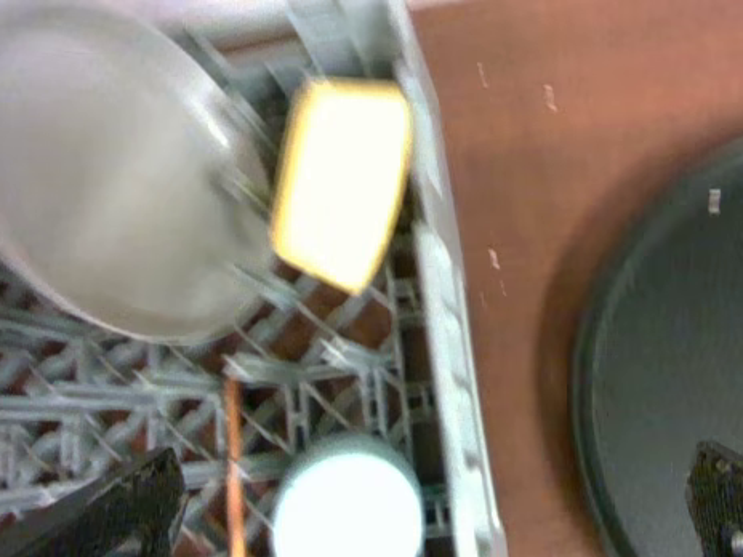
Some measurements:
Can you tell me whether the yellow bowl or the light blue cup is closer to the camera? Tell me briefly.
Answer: The light blue cup is in front.
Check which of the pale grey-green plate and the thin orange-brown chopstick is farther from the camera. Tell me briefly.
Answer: I think the thin orange-brown chopstick.
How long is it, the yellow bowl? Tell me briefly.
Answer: 108 millimeters end to end.
